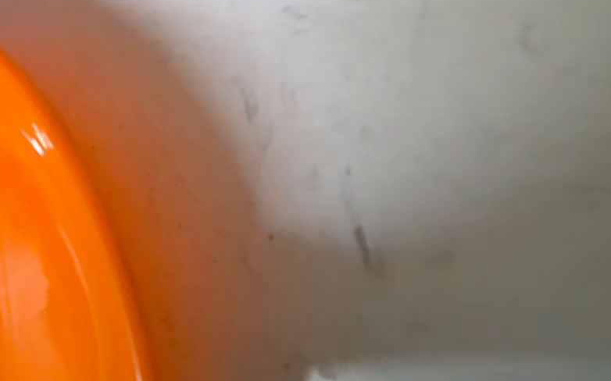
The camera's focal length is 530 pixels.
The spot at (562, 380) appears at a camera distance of 89 mm.
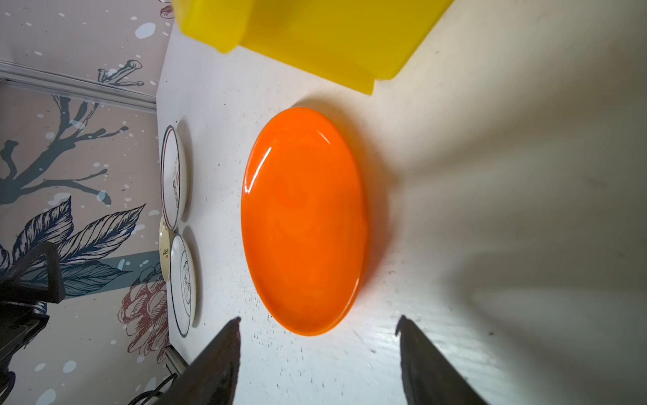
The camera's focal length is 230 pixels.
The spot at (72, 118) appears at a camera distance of 643 mm.
